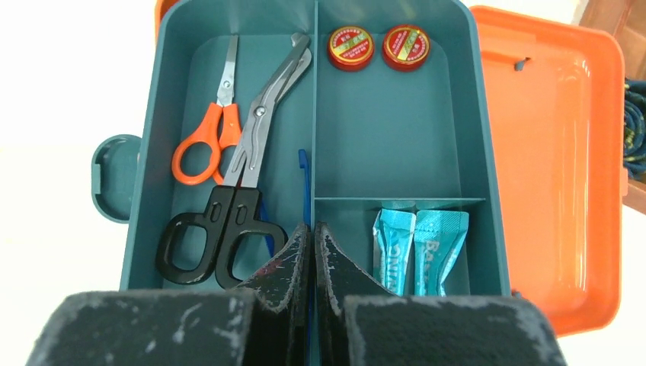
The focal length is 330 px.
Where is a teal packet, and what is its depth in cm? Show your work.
Location: (442, 225)
Endpoints: (415, 253), (458, 253)
Span in the image = 458 - 415 = 43 px
Actual span: about 2.0 cm
Distance = focal length * actual span / span in the image = 330 * 2.0 / 43 = 15.3 cm
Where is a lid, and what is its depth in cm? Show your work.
Location: (552, 62)
Endpoints: (544, 20), (589, 330)
Span in the image = sqrt((589 - 544)^2 + (330 - 20)^2) = 313 px
Actual span: about 23.7 cm
Distance = focal length * actual span / span in the image = 330 * 23.7 / 313 = 25.0 cm
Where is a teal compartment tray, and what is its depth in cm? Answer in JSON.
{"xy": [388, 126], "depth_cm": 17.5}
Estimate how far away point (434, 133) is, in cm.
17.4
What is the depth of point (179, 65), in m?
0.17
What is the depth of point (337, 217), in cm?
16.2
